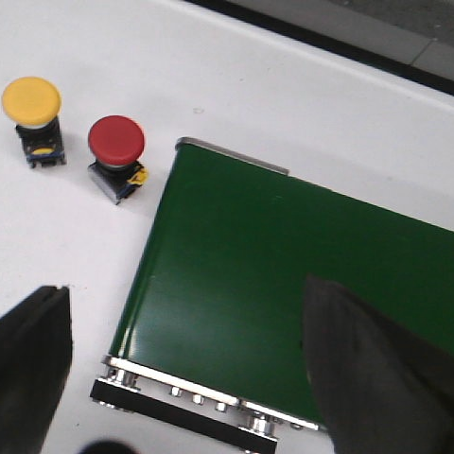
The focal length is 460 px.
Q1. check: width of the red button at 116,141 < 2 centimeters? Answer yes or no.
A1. No.

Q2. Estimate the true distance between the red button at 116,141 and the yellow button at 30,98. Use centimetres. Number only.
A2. 6.6

